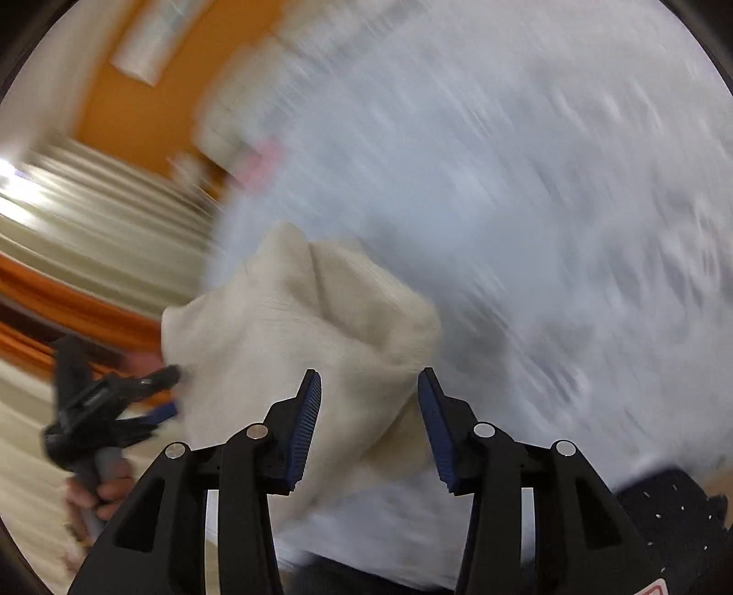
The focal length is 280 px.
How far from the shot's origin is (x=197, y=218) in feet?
6.321

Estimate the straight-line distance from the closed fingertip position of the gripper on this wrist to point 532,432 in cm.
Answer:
11.5

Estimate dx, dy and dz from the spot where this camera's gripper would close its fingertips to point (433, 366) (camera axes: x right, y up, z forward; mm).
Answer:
(51, -11, 92)

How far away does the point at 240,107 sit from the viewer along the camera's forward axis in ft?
4.309

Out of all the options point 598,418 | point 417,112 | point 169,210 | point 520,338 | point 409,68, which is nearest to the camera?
point 598,418

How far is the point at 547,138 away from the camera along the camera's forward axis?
19.6cm

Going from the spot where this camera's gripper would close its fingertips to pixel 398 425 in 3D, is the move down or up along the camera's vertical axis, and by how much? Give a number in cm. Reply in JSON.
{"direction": "down", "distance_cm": 5.7}

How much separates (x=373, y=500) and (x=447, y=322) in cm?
17.1

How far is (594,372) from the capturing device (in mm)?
131

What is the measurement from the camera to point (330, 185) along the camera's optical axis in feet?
1.553

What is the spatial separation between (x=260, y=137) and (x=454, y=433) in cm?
160.5

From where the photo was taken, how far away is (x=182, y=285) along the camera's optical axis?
150.7 centimetres

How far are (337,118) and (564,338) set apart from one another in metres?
0.725

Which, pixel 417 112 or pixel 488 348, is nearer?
pixel 488 348

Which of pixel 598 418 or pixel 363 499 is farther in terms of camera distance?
pixel 363 499

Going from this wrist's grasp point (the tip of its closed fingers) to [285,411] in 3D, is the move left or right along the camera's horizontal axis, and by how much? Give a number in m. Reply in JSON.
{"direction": "left", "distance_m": 0.031}

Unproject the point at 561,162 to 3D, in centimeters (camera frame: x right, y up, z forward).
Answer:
(17.0, 12.7, 18.1)

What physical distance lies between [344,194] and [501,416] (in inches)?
15.04

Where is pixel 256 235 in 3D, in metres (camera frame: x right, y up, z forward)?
(-0.299, 0.192, 0.700)

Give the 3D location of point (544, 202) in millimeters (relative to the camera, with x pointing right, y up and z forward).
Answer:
(144, 85, 188)

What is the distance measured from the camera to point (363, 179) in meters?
0.399

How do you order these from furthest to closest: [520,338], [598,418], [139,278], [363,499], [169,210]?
1. [169,210]
2. [139,278]
3. [363,499]
4. [520,338]
5. [598,418]

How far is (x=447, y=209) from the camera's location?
262 mm

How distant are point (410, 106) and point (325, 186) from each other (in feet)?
0.696

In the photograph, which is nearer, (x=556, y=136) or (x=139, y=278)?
(x=556, y=136)

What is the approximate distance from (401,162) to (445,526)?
1.323 feet

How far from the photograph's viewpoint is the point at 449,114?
0.307 m
